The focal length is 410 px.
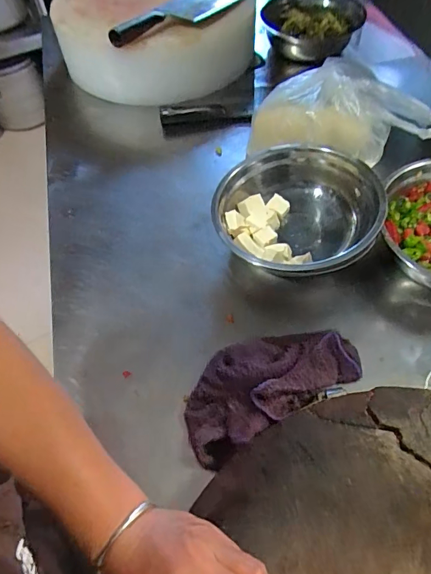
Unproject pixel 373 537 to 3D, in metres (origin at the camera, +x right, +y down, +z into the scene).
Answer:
(0.125, 0.197, 0.328)

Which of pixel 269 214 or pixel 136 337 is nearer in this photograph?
pixel 136 337

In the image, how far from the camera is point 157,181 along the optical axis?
659 mm

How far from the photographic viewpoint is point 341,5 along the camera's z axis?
2.550ft

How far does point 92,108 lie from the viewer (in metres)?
0.78

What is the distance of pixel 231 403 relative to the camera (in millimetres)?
404

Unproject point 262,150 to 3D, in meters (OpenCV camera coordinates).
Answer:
(0.065, -0.189, 0.568)

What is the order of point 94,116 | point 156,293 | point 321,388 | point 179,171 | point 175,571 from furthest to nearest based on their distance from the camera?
point 94,116
point 179,171
point 156,293
point 321,388
point 175,571

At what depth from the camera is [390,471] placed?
1.145 ft

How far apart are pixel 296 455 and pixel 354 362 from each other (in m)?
0.13

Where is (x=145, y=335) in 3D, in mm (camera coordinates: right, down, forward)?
(-83, 57, 494)

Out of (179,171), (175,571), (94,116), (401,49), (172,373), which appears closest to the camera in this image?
(175,571)

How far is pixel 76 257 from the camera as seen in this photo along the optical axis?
22.10 inches

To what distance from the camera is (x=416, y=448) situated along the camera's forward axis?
14.04 inches

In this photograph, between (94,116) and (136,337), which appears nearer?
(136,337)

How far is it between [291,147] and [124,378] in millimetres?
362

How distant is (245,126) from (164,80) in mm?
185

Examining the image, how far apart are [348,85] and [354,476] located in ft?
1.45

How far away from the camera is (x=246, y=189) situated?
567 millimetres

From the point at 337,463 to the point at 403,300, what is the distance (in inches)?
11.07

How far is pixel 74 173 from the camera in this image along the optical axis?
0.67m

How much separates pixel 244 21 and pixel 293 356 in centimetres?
62.3

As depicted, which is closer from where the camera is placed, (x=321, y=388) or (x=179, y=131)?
(x=321, y=388)
